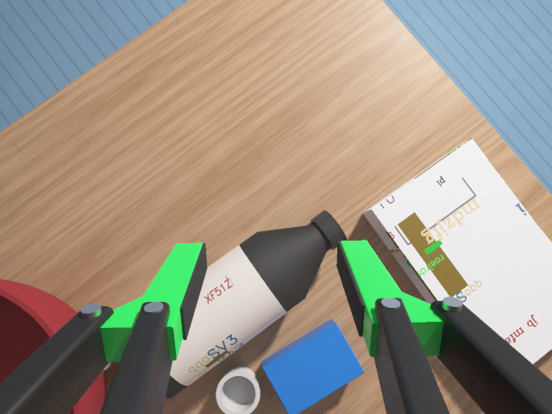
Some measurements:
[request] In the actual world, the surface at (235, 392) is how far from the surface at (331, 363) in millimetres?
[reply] 83
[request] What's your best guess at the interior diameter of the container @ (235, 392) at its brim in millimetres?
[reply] 27
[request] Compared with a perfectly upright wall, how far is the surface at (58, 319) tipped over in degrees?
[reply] 2
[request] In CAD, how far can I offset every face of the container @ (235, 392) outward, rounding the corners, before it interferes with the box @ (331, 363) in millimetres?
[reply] 9
